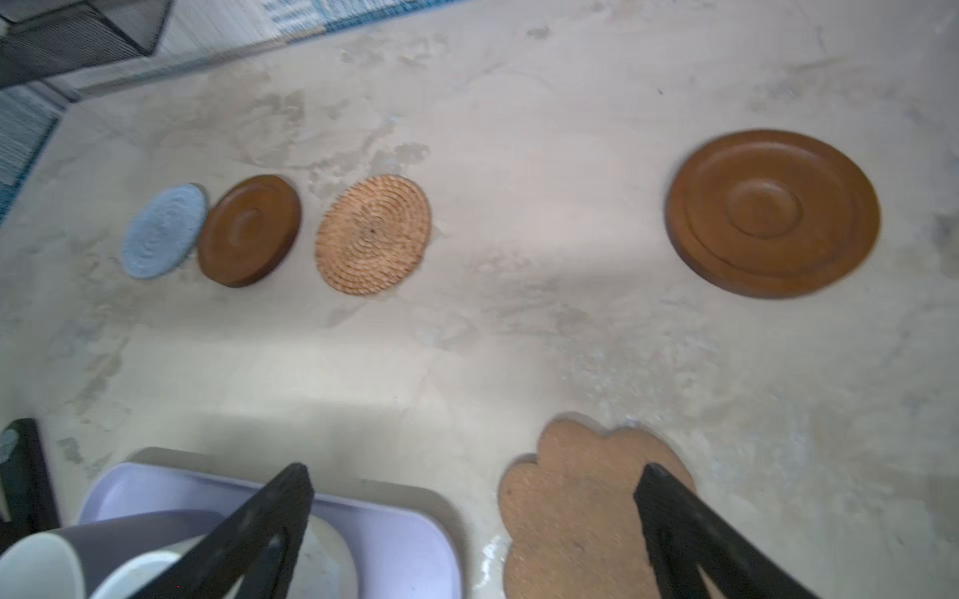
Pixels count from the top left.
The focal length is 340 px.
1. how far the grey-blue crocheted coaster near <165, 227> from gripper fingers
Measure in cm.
The gap from the gripper tips to the grey-blue crocheted coaster near <165, 227> is around 43.5 cm.
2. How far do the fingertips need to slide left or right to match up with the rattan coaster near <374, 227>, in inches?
The lateral move that lines the hand up with the rattan coaster near <374, 227> is 3.2 in to the left.
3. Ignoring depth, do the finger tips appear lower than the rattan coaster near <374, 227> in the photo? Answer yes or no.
Yes.
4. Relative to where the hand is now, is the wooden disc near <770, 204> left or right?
The wooden disc near <770, 204> is positioned to the gripper's right.
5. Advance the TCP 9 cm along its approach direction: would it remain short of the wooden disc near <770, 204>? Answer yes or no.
Yes
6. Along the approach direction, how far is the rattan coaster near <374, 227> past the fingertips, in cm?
Measured along the approach axis, the fingertips are short of the rattan coaster near <374, 227> by 22.1 cm.
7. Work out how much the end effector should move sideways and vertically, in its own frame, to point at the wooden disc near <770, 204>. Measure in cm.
The sideways and vertical offset from the gripper's axis to the wooden disc near <770, 204> is 19.1 cm to the right and 3.9 cm up.
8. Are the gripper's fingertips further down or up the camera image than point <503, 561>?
The gripper's fingertips are further up in the camera image.
